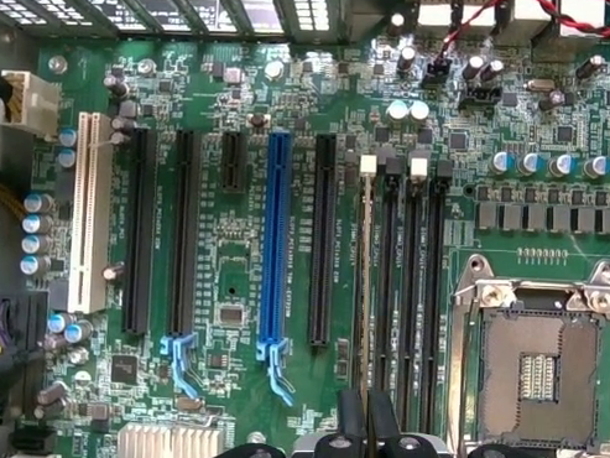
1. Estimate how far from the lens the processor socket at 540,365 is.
206 millimetres
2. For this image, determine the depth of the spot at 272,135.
209 millimetres
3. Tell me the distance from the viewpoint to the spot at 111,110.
225 millimetres
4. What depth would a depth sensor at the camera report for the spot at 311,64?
217 millimetres
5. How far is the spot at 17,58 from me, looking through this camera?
223 millimetres
